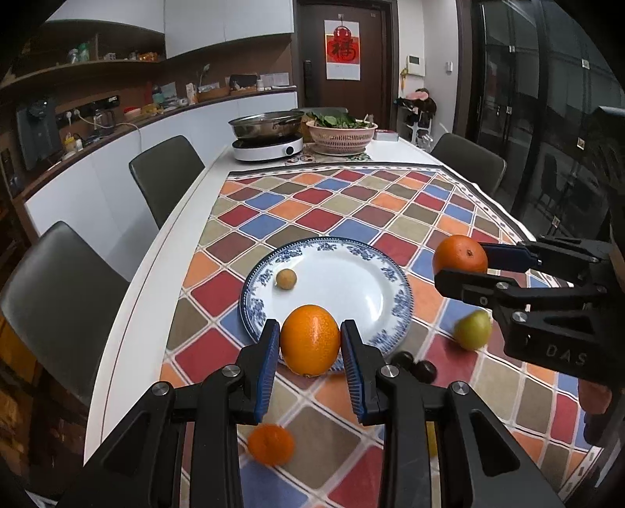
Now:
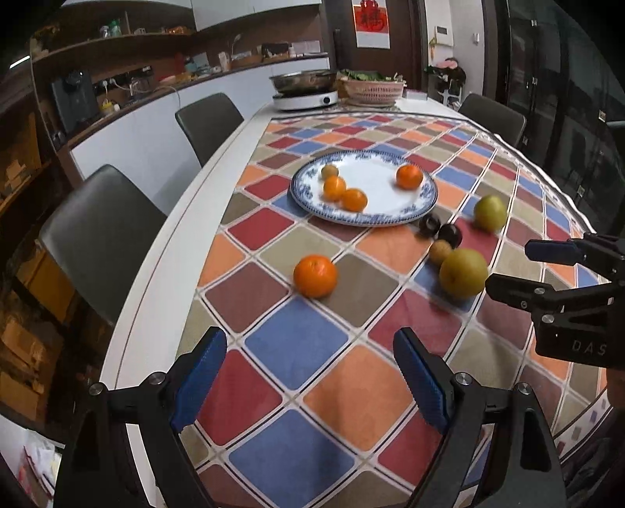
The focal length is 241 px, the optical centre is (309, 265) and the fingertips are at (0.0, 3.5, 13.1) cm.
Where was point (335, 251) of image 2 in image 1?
[291, 403]
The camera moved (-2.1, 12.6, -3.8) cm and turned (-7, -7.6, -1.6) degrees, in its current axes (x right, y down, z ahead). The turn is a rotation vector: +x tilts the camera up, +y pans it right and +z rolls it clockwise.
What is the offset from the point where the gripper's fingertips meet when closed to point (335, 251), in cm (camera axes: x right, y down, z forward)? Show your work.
Match in image 1: (291, 403)
Lens distortion: too large to triangulate
Depth by eye ≈ 26.5 cm
Right of the camera = (x − centre x) × depth / focal length = (335 − 309) × 26.5 / 241 = 2.9 cm
Down from the camera = (y − centre y) × depth / focal length = (251 − 265) × 26.5 / 241 = -1.5 cm
Offset = (right, down, depth) − fingertips = (2.9, -1.5, 26.5) − (0.0, 3.5, 13.1) = (2.9, -5.0, 13.4) cm
If I closed now, would that point be between the fingertips? no
